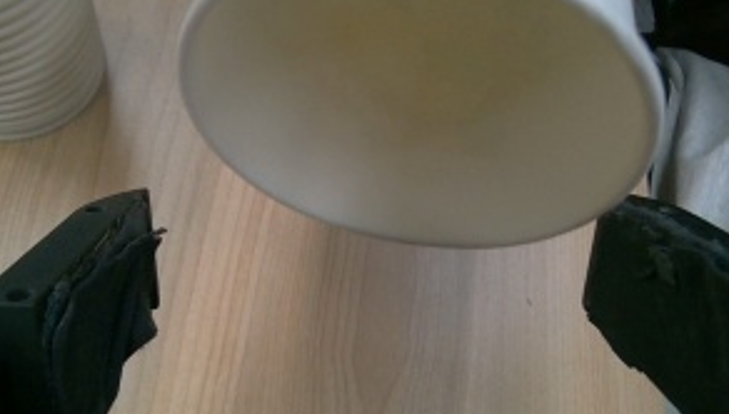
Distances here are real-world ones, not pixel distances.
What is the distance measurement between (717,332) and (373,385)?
145 mm

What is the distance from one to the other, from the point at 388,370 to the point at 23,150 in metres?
0.164

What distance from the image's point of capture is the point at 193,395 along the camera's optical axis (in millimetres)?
186

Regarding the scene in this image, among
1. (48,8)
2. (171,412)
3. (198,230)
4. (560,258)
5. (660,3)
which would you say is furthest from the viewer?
(660,3)

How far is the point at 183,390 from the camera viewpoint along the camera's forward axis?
0.608 feet

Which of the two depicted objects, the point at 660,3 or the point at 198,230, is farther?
the point at 660,3

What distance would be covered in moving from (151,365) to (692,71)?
13.63 inches

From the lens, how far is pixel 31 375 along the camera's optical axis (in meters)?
0.063

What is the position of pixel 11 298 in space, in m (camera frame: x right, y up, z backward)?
(-0.044, -0.011, -0.063)

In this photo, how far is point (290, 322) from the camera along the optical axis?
204 millimetres

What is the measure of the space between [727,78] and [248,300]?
32.3cm

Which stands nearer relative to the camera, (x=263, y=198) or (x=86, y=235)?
(x=86, y=235)

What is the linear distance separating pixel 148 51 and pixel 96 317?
18.2 centimetres

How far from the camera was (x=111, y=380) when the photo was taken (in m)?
0.080

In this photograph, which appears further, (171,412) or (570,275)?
(570,275)

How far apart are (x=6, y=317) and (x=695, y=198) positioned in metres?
0.291

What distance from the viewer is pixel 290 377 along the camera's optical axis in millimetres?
197

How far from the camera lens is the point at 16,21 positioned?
15.1 centimetres

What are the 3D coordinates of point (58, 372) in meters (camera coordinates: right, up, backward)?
(-0.038, -0.021, -0.065)

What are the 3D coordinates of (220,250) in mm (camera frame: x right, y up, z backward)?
(-56, -17, -206)

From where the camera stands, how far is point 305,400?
0.196 m

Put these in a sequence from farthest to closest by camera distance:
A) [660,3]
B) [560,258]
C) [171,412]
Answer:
1. [660,3]
2. [560,258]
3. [171,412]

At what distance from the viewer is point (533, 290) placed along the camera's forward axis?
0.238 meters
